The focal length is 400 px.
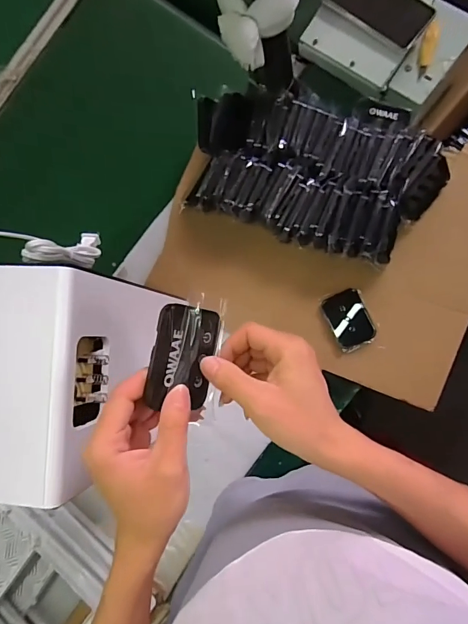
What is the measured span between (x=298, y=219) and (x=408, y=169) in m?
0.17

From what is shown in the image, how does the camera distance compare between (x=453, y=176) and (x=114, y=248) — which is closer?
(x=453, y=176)

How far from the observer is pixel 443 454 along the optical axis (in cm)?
158.0

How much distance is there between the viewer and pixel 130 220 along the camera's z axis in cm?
102.4

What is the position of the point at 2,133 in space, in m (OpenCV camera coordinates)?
(-0.460, -0.356, 0.813)

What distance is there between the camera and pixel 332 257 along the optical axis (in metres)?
0.64

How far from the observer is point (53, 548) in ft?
1.99

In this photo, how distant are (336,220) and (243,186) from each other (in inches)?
5.94

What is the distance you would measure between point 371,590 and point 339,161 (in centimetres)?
53.1

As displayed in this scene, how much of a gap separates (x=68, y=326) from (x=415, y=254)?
50.0 cm

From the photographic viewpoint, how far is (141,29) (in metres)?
0.85

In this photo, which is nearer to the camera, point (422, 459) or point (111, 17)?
point (111, 17)

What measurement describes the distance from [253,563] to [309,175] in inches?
19.80

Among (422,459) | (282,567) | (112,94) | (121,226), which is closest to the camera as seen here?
(282,567)

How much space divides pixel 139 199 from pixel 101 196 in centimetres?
9.1

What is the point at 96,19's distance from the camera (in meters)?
0.82

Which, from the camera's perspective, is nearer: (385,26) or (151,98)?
(385,26)

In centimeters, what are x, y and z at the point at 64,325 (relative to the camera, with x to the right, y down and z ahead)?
(-14.3, 1.2, 34.0)

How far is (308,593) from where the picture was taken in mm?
227

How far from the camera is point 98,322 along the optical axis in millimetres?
385

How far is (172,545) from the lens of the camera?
64.2cm

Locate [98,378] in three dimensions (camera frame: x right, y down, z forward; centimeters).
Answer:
(-13.8, 6.8, 40.8)

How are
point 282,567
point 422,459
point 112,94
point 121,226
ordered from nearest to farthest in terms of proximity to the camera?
point 282,567, point 112,94, point 121,226, point 422,459
